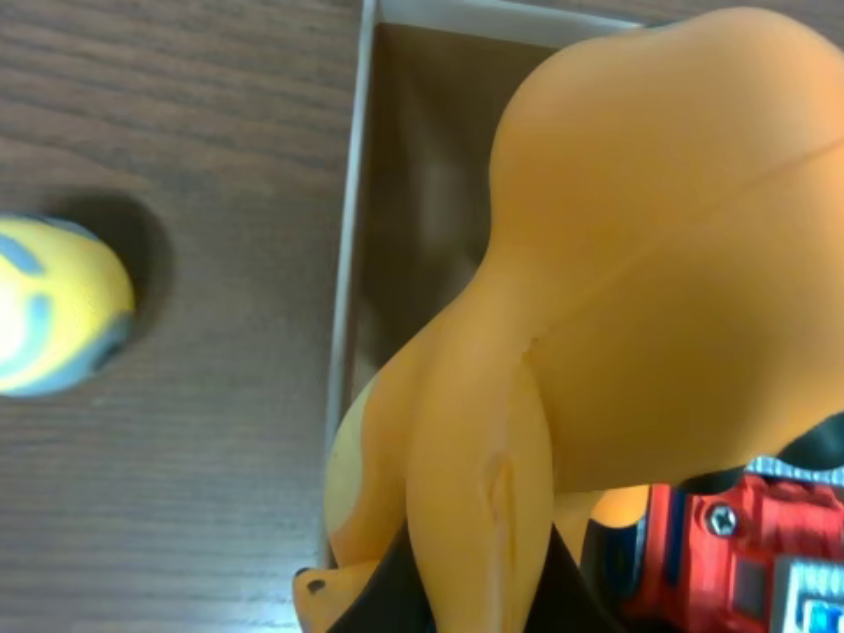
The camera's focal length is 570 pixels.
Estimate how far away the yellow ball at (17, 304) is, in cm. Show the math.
Physical size: about 5.4 cm
Opposite edges: (17, 217), (17, 394)
Size in pixels = 394 - 217 = 177 px
Depth = focal length * physical size / size in pixels = 570 * 5.4 / 177 = 17.4 cm
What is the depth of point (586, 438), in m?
0.075
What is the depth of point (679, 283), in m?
0.067
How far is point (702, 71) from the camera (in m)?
0.067
